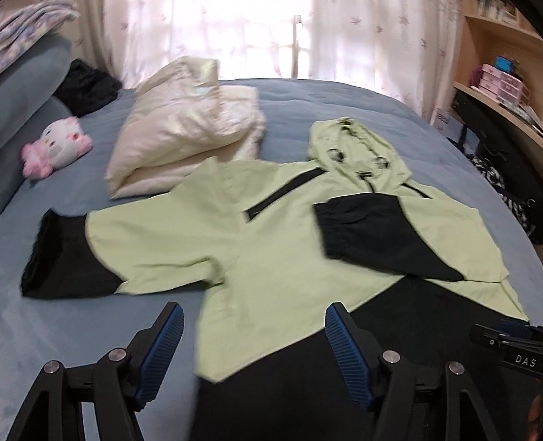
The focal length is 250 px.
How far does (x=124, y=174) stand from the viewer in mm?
396

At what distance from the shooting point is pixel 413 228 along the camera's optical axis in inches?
15.16

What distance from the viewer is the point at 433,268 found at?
31.9 cm

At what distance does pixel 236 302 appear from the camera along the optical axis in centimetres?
26.4

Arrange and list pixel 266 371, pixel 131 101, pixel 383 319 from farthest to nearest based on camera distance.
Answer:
pixel 131 101 → pixel 383 319 → pixel 266 371

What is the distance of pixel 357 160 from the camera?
523 mm

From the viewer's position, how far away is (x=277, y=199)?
1.321 feet

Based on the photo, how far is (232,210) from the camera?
374 mm

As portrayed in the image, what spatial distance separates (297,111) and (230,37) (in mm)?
708

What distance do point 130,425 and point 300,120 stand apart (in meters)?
0.740

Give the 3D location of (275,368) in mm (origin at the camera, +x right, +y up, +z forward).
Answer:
(6, -142, 207)

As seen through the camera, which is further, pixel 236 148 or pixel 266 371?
pixel 236 148

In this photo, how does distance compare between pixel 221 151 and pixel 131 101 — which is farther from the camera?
pixel 131 101

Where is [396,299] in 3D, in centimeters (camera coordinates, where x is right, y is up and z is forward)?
(16.5, -9.8, 27.9)

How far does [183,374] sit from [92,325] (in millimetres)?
134

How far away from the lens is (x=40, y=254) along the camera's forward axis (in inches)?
10.15

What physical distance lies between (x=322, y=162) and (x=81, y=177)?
22.05 inches
